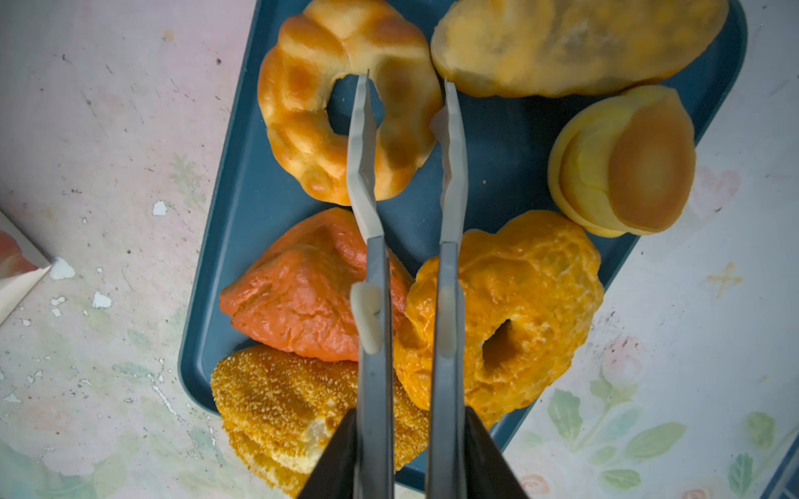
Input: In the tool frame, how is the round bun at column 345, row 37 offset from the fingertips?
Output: left by 0.029 m, up by 0.119 m, forward by 0.117 m
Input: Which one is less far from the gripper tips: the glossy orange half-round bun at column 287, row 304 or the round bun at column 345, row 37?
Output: glossy orange half-round bun
